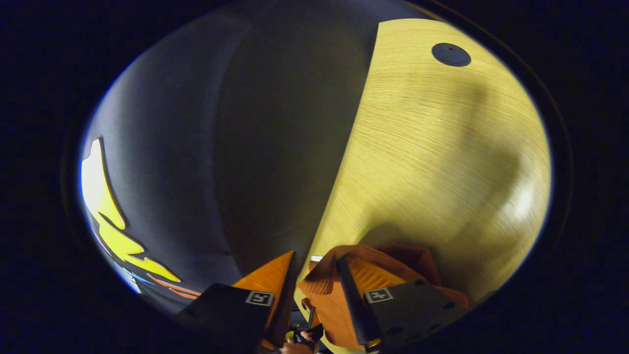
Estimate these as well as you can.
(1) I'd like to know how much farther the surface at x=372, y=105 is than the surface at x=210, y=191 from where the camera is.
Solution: 3.9 centimetres
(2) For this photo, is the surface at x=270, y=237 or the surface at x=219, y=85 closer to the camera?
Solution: The surface at x=219, y=85
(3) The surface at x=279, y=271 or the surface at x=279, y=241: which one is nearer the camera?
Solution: The surface at x=279, y=271
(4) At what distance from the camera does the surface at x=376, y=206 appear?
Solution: 21.0 centimetres
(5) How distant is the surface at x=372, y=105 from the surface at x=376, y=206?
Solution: 17.5 centimetres
